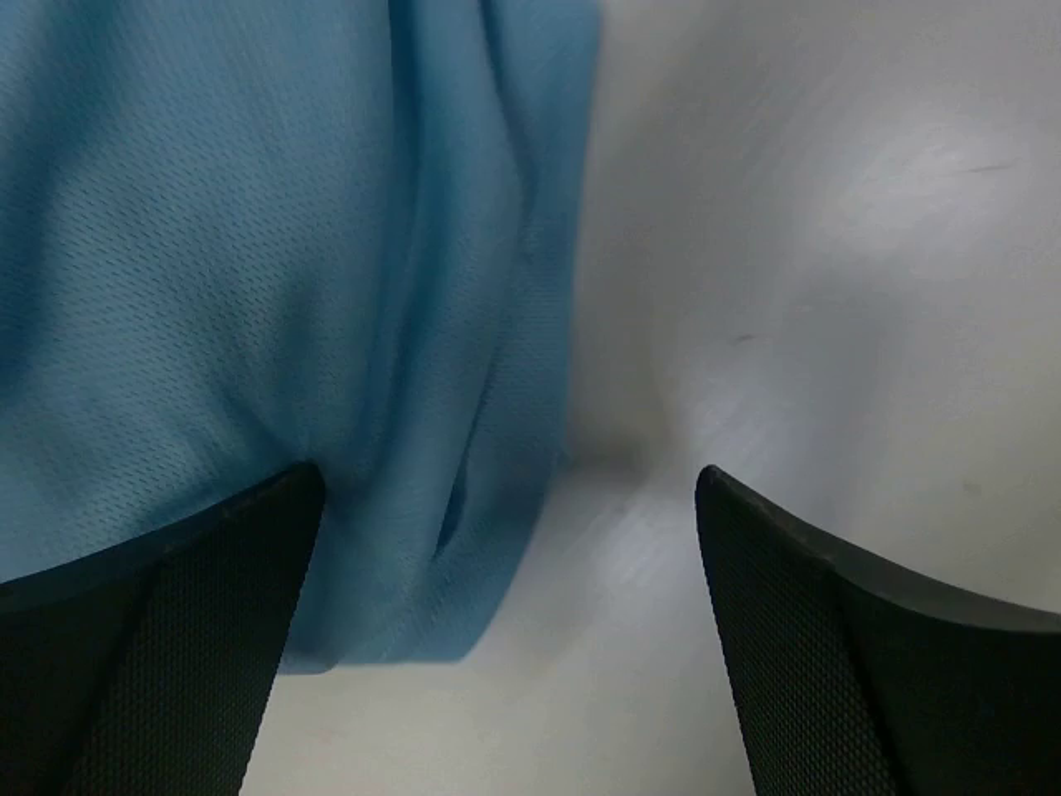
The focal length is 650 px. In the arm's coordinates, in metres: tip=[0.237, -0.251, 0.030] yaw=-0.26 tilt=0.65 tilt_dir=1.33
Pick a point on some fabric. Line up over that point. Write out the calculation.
Fabric: at (289, 216)
Spot straight below the gripper: (507, 459)
Error right in the picture ~ -0.039 m
Error up in the picture ~ 0.057 m
Picture right, in the arm's axes = (cos(yaw), sin(yaw)) = (cos(-0.26), sin(-0.26)) = (0.966, -0.257)
Picture up, in the arm's axes = (-sin(yaw), cos(yaw)) = (0.257, 0.966)
Move = error right * picture right + error up * picture up = -0.039 * (0.966, -0.257) + 0.057 * (0.257, 0.966) = (-0.023, 0.065) m
New position = tip + move = (0.237, -0.251) + (-0.023, 0.065) = (0.214, -0.186) m
Length of the move = sqrt((-0.023)**2 + 0.065**2) = 0.069 m
Lined up to begin with (within 0.02 m)? 0.069 >= 0.02, so no
